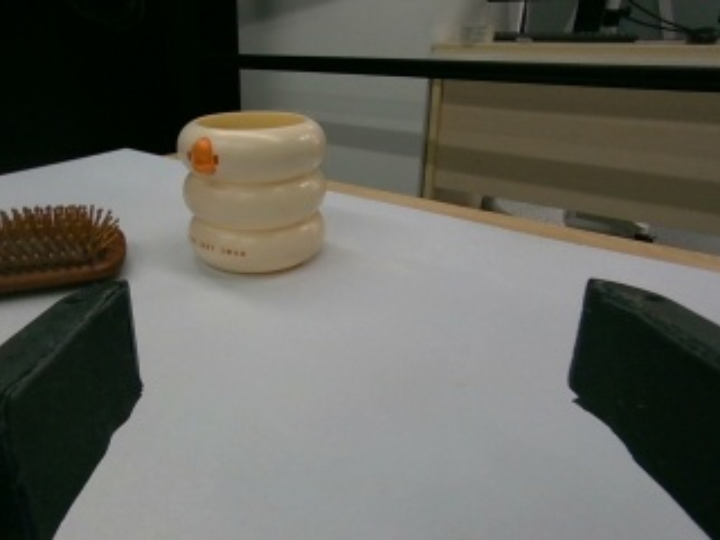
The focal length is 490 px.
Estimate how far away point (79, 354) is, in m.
0.075
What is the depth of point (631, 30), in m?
1.639
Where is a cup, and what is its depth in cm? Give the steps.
Position in the image: (253, 192)
Opposite edges: (183, 192), (325, 192)
Size in the image = 325 − 183 = 142 px
True size ≈ 9.9 cm
Depth = focal length × true size ÷ size in the image = 490 × 9.9 ÷ 142 = 34.2 cm
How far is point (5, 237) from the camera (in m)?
0.349
